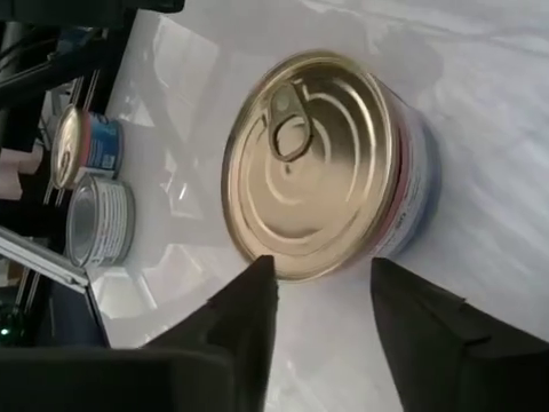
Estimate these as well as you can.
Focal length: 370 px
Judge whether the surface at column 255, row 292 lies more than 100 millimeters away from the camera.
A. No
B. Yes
A
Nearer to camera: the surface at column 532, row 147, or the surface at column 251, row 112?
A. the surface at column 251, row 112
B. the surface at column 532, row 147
B
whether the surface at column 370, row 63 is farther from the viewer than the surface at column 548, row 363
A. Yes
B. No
A
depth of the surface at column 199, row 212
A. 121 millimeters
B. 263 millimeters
B
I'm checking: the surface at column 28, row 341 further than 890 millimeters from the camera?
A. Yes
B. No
B
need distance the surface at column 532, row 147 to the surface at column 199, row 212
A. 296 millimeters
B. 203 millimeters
B
